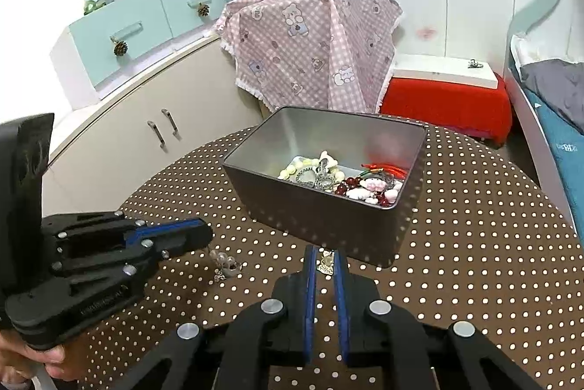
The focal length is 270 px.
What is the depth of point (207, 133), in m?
0.96
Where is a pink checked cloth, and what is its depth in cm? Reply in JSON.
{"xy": [317, 48], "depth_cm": 86.6}
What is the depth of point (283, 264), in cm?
21.1
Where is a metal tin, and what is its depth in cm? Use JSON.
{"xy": [368, 233], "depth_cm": 17.1}
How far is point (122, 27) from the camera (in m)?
0.58
